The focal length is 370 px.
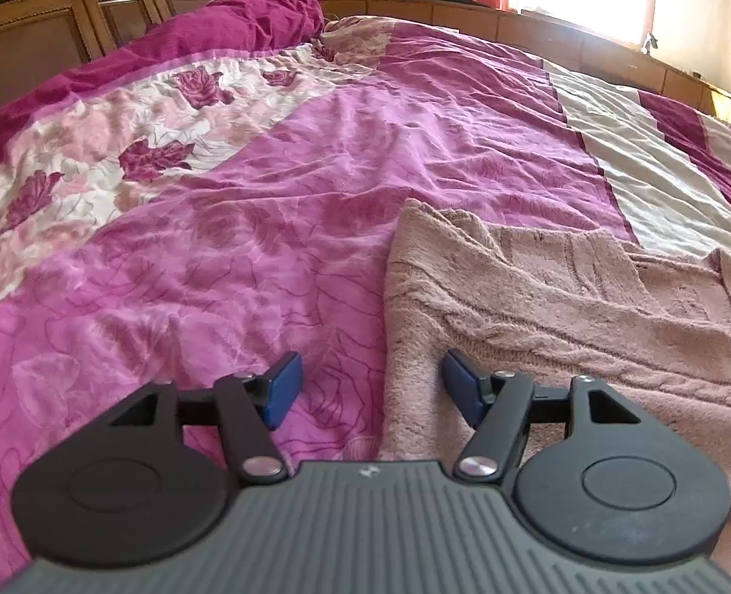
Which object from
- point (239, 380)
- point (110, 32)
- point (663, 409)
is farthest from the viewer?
point (110, 32)

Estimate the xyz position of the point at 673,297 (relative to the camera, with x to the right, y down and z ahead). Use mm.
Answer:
(227, 6, 202)

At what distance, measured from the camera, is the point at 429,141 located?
0.360 m

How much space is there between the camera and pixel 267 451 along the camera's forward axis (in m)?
0.067

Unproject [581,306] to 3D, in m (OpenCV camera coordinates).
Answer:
(0.120, 0.007, 0.181)

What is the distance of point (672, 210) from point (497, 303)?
13.25 inches

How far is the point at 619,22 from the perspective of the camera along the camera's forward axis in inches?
62.34

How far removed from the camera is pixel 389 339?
0.530 ft

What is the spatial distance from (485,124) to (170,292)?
47.0 centimetres

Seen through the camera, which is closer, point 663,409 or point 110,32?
point 663,409

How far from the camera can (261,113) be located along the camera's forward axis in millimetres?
448

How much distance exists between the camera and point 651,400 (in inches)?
4.99

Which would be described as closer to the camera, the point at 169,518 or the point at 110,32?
the point at 169,518

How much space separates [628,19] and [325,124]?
2817 mm

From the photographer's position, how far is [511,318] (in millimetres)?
172

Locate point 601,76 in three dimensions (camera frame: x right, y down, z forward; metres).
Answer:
(1.417, -1.284, 1.572)

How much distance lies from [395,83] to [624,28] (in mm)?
2488

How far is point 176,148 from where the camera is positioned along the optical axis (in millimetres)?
354

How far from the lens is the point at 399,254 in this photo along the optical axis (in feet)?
0.643

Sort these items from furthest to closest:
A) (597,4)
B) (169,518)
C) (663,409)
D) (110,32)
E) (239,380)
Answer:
1. (597,4)
2. (110,32)
3. (663,409)
4. (239,380)
5. (169,518)

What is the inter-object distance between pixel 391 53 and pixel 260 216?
785 millimetres

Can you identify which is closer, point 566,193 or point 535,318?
point 535,318

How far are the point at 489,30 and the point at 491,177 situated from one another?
78.21 inches
